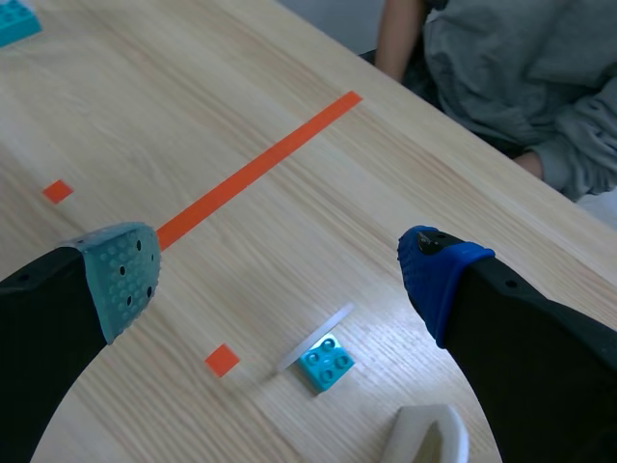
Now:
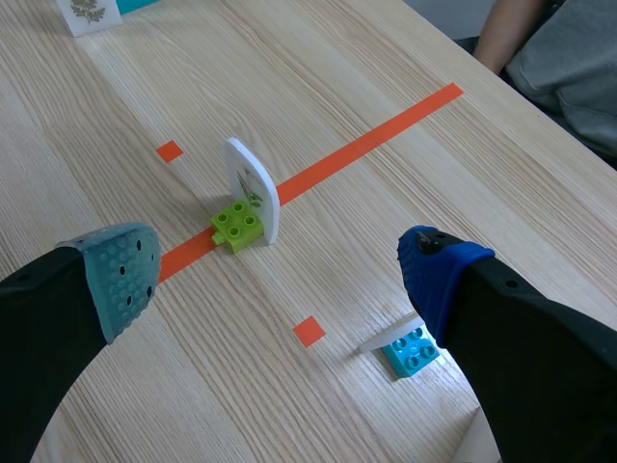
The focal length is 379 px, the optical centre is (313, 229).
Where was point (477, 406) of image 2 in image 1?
[399, 407]
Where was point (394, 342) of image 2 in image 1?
[307, 358]
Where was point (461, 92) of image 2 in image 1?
[360, 98]
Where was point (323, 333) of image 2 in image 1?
[237, 359]
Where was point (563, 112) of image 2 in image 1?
[466, 106]
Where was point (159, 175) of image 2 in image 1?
[47, 218]
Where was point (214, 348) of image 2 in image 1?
[120, 396]
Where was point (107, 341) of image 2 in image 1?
on the gripper
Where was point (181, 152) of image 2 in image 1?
[71, 191]
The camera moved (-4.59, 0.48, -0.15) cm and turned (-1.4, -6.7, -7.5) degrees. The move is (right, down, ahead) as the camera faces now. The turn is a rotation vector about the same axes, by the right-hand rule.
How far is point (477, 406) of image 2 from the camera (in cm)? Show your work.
Same point in image 1: (399, 407)
Lens distortion: small
With the camera's turn undone = (399, 407) rotated by (1.4, 6.7, 7.5) degrees = (421, 414)
Shift in x = 421 - 477 = -56 px
Pixels from centre = 421 - 313 = 108 px
Depth = (focal length * move right - pixels from centre * move ahead) / shift = (379 * (-4.59) - 108 * (-0.15)) / (-56) = (-1739.61 - (-16.2)) / (-56) = -1723.41 / (-56) = 30.8 cm
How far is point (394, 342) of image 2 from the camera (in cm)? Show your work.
Same point in image 1: (307, 358)
Lens distortion: small
With the camera's turn undone = (307, 358) rotated by (1.4, 6.7, 7.5) degrees = (335, 349)
Shift in x = 335 - 394 = -59 px
Pixels from centre = 335 - 313 = 22 px
Depth = (focal length * move right - pixels from centre * move ahead) / shift = (379 * (-4.59) - 22 * (-0.15)) / (-59) = (-1739.61 - (-3.3)) / (-59) = -1736.31 / (-59) = 29.4 cm
